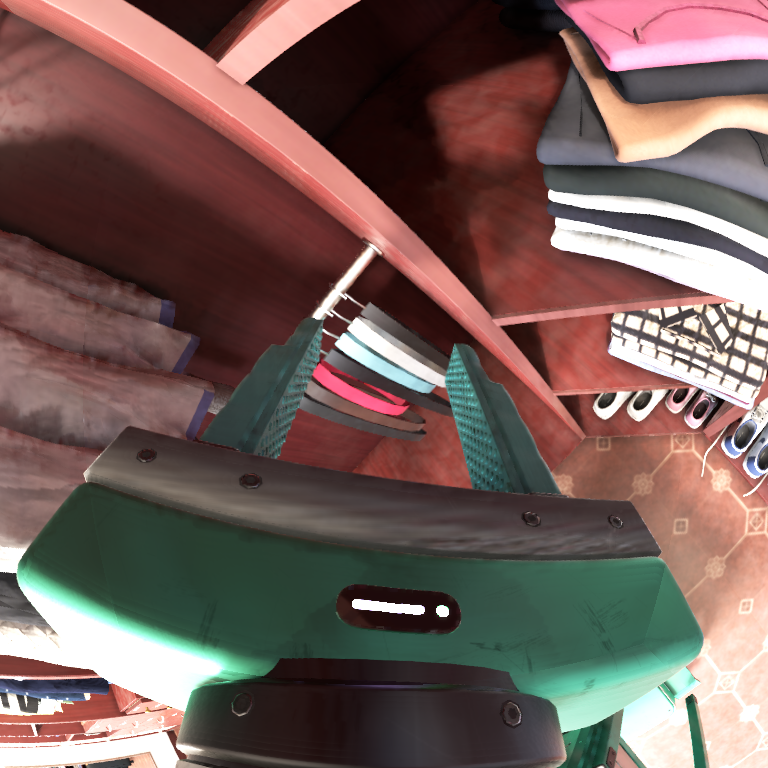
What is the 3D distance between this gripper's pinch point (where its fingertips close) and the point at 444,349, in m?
1.274

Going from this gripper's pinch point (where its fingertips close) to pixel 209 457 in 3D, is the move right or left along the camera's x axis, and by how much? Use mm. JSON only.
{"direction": "left", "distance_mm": 38}

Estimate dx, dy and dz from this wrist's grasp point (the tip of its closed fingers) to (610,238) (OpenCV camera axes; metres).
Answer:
(0.208, -0.117, 0.087)

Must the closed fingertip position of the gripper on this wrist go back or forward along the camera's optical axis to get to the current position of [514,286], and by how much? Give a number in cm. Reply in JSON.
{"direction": "forward", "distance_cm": 17.4}

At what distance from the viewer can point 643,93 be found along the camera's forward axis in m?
0.135

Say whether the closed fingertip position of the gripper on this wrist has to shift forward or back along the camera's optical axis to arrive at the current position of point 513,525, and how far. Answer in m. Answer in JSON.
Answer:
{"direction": "back", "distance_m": 0.136}

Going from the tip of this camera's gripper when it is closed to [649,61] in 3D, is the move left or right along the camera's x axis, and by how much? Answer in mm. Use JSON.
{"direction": "right", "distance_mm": 137}

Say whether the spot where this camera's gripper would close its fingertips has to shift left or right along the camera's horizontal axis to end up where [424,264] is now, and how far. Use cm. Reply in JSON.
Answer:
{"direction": "right", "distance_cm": 3.1}

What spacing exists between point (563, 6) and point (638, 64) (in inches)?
5.32

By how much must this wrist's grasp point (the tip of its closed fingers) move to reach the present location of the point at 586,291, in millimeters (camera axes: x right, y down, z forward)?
(198, -73, 126)

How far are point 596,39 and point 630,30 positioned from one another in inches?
0.92

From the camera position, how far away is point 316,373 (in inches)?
27.40

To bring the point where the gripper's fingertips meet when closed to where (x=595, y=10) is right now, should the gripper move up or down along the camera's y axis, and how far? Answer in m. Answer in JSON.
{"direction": "up", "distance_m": 0.231}

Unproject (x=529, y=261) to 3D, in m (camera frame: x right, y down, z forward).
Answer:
(0.156, -0.131, 0.378)

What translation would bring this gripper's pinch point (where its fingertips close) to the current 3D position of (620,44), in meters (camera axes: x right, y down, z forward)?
(0.126, -0.164, -0.089)

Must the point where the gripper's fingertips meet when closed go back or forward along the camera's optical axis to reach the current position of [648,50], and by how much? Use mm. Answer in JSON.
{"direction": "back", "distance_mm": 98}

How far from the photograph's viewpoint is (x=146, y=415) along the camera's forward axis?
0.460 metres

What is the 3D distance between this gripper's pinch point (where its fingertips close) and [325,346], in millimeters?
933

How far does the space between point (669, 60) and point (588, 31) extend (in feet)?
0.199

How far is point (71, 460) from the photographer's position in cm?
30.3
